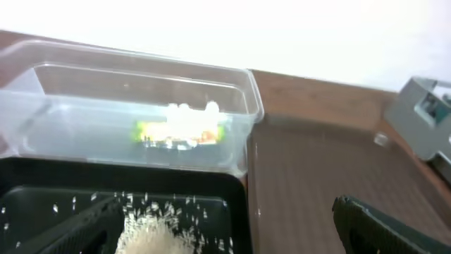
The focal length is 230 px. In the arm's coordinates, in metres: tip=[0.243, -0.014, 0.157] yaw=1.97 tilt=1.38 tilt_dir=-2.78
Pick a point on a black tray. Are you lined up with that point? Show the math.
Black tray: pixel (41, 183)
Where the gripper would land if lowered vertically: below the picture
Gap right in the picture ~ -0.182 m
Gap up in the picture ~ 0.109 m
Picture right, in the arm's axes = (cos(yaw), sin(yaw)) = (cos(1.97), sin(1.97)) = (-0.389, 0.921)
Picture up, in the arm's axes = (-sin(yaw), cos(yaw)) = (-0.921, -0.389)
Move = gap right * picture right + gap up * picture up = -0.182 * (-0.389, 0.921) + 0.109 * (-0.921, -0.389) = (-0.030, -0.210) m
New position = tip + move = (0.243, -0.014) + (-0.030, -0.210) = (0.213, -0.224) m
Length of the move = sqrt((-0.030)**2 + (-0.210)**2) = 0.212 m
Lined up (within 0.02 m)? 0.212 >= 0.02, so no
